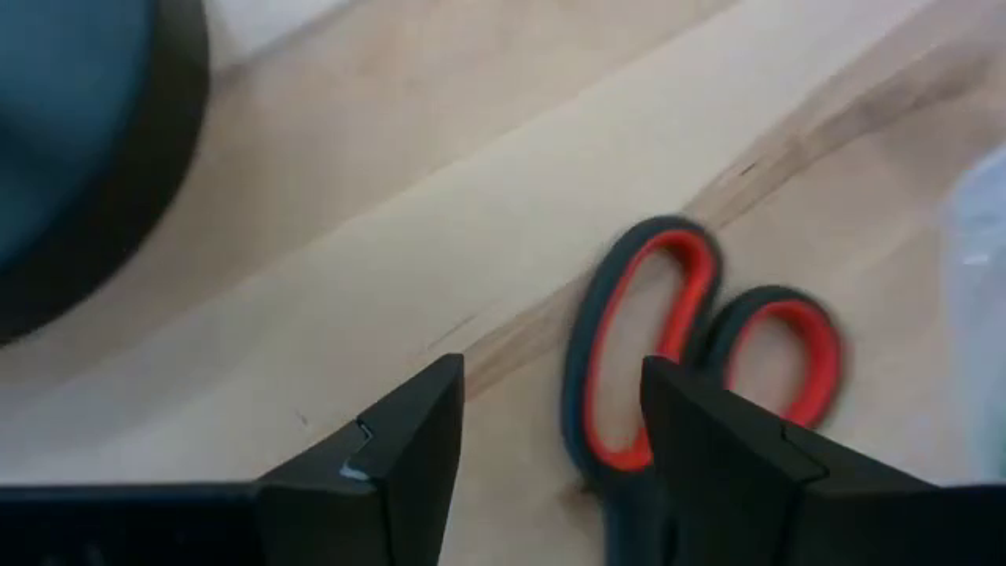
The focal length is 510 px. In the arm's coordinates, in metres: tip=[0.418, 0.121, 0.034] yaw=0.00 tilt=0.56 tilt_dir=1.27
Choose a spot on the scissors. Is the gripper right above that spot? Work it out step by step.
Scissors: at (703, 338)
Going straight down, the gripper lands at: (530, 377)
Error right in the picture ≈ 0.045 m
Error up in the picture ≈ 0.010 m
Picture right, in the arm's axes = (cos(yaw), sin(yaw)) = (cos(0.00), sin(0.00)) = (1.000, 0.000)
Picture up, in the arm's axes = (-sin(yaw), cos(yaw)) = (0.000, 1.000)
Move = error right * picture right + error up * picture up = 0.045 * (1.000, 0.000) + 0.010 * (0.000, 1.000) = (0.045, 0.010) m
New position = tip + move = (0.418, 0.121) + (0.045, 0.010) = (0.463, 0.131) m
Length of the move = sqrt(0.045^2 + 0.010^2) = 0.046 m
Lined up (within 0.02 m)? 0.046 >= 0.02, so no
